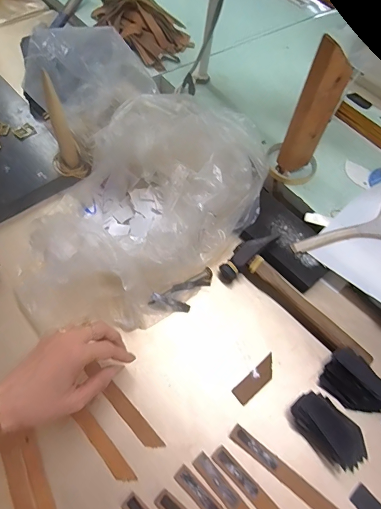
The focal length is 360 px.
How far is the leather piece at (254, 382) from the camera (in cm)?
43.0
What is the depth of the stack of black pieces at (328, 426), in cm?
39.1
